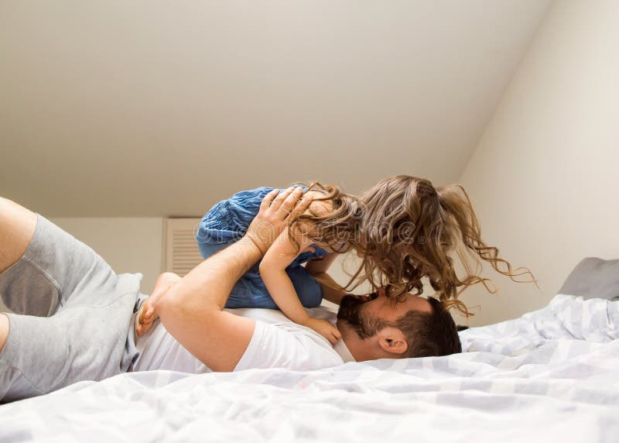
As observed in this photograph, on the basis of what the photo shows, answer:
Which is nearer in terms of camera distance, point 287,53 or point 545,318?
point 545,318

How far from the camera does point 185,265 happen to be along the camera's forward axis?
12.0 feet

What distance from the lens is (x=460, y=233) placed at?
1.55 meters

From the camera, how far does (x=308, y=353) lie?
1202 mm

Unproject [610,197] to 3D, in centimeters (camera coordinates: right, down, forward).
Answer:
(115, -9, 208)

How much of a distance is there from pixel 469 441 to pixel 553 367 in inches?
16.6

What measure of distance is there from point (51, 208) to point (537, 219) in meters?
2.94

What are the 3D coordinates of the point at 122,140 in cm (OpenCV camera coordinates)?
(-108, -47, 315)

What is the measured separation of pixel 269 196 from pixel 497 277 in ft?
6.85

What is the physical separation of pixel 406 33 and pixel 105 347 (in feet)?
6.97

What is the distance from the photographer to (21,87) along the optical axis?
9.27 ft

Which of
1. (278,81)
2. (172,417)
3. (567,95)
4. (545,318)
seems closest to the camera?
(172,417)

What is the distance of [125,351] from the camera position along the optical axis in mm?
1290

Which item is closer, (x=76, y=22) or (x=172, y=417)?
(x=172, y=417)

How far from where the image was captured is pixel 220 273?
1.25 meters

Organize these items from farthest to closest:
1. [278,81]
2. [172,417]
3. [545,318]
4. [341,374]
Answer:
[278,81], [545,318], [341,374], [172,417]

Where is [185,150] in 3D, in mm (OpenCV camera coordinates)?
(-739, -421, 3254)

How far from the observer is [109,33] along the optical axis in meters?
2.62

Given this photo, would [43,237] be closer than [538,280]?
Yes

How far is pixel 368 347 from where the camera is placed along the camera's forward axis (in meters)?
1.39

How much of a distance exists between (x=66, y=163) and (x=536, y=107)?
104 inches

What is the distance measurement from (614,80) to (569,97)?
0.33m

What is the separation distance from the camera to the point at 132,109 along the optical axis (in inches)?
118
